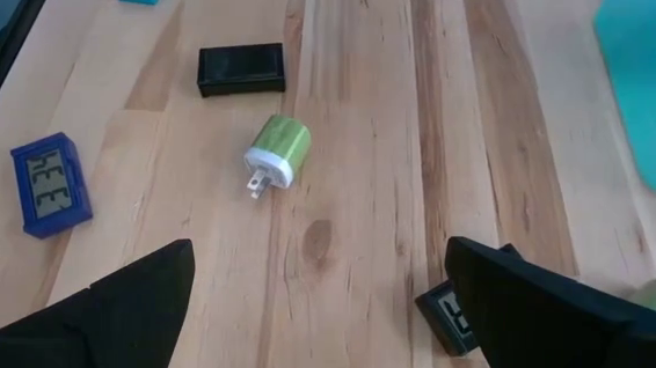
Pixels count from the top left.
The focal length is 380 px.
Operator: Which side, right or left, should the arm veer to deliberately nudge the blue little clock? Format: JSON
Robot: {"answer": "left"}
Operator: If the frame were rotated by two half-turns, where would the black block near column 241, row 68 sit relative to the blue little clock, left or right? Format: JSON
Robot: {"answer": "right"}
